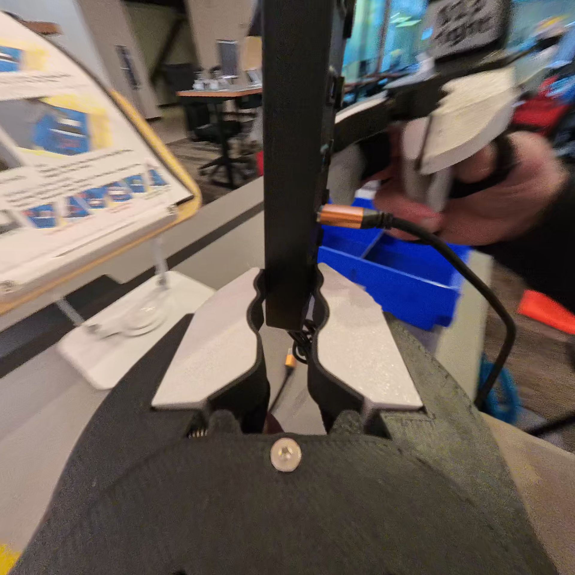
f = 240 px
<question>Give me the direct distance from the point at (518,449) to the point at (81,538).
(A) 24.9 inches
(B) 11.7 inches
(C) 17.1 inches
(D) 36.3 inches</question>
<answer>C</answer>
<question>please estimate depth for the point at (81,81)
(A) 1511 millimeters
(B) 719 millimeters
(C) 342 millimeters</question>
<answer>C</answer>
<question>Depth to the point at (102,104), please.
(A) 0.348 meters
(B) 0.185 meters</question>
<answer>A</answer>
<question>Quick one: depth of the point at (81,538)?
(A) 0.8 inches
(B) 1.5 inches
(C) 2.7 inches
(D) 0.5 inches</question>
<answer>B</answer>
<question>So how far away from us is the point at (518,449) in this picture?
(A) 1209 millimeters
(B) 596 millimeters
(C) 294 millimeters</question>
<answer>C</answer>
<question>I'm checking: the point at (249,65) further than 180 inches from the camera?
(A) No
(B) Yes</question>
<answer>A</answer>
